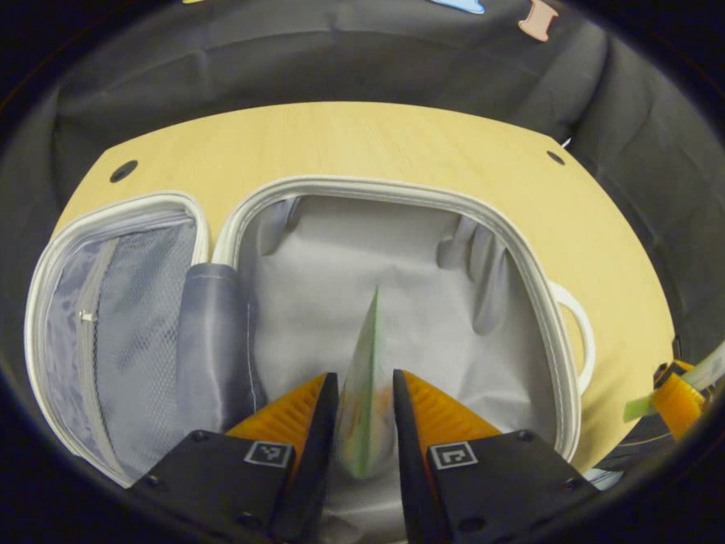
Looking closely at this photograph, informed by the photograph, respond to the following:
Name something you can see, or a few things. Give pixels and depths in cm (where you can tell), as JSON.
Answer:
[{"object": "green tube", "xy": [367, 354]}, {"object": "pale tube", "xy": [714, 365]}, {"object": "wooden table", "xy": [375, 143], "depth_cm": 36.4}, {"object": "white carry handle", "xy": [585, 327]}, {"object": "white suitcase", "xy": [415, 194], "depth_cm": 18.7}]

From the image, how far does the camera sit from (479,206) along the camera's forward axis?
0.611 feet

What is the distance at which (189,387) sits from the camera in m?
0.10

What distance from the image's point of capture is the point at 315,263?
8.68 inches

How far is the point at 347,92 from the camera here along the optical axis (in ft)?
1.85

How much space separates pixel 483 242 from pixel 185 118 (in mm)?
856

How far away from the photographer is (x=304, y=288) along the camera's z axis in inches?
8.33

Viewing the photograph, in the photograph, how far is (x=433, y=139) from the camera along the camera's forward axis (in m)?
0.40

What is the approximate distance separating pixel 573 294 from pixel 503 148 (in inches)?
14.95

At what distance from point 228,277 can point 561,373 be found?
0.780 feet

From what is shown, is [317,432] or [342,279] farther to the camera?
[342,279]

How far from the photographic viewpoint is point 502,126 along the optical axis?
20.14 inches

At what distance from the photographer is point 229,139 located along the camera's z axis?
1.110 feet

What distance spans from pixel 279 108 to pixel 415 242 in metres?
0.45

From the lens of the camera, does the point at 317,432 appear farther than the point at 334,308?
No

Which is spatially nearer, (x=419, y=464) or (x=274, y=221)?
(x=419, y=464)

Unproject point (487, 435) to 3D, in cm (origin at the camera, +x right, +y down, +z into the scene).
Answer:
(4.5, 6.8, 6.9)

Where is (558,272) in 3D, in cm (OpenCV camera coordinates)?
(25.8, 0.2, 27.0)
